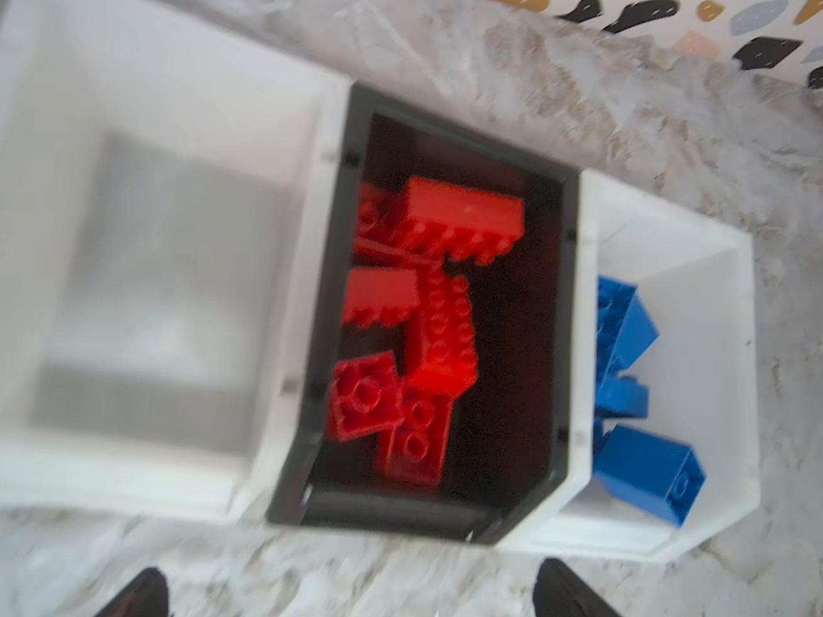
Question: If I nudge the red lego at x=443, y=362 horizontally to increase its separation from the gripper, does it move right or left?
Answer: right

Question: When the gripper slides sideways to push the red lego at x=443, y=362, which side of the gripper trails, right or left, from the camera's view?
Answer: left

